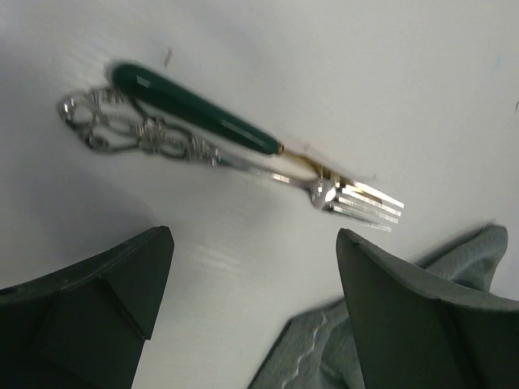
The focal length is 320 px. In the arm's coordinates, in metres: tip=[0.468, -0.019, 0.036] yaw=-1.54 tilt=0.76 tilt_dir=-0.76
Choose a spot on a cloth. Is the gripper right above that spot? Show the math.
Cloth: at (314, 356)
Going straight down, the gripper lands at: (226, 212)
Error right in the picture ≈ 0.056 m
Error up in the picture ≈ -0.124 m
Picture right, in the arm's axes = (cos(yaw), sin(yaw)) = (cos(-1.54), sin(-1.54)) = (0.031, -1.000)
Picture up, in the arm's axes = (-sin(yaw), cos(yaw)) = (1.000, 0.031)
Move = error right × picture right + error up × picture up = 0.056 × (0.031, -1.000) + (-0.124) × (1.000, 0.031) = (-0.122, -0.060) m
Target = tip + move = (0.468, -0.019) + (-0.122, -0.060) = (0.346, -0.079) m
Distance to move = √((-0.122)² + (-0.060)²) = 0.136 m
Lined up (within 0.02 m)? 0.136 ≥ 0.02, so no
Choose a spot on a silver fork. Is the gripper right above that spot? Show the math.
Silver fork: at (353, 200)
Going straight down, the gripper lands at: (226, 212)
Error right in the picture ≈ 0.103 m
Error up in the picture ≈ -0.017 m, ignoring height (the point only appears above the landing spot because of the viewpoint)
Picture right, in the arm's axes = (cos(yaw), sin(yaw)) = (cos(-1.54), sin(-1.54)) = (0.031, -1.000)
Picture up, in the arm's axes = (-sin(yaw), cos(yaw)) = (1.000, 0.031)
Move = error right × picture right + error up × picture up = 0.103 × (0.031, -1.000) + (-0.017) × (1.000, 0.031) = (-0.014, -0.104) m
Target = tip + move = (0.468, -0.019) + (-0.014, -0.104) = (0.454, -0.123) m
Distance to move = √((-0.014)² + (-0.104)²) = 0.105 m
Lined up (within 0.02 m)? 0.105 ≥ 0.02, so no
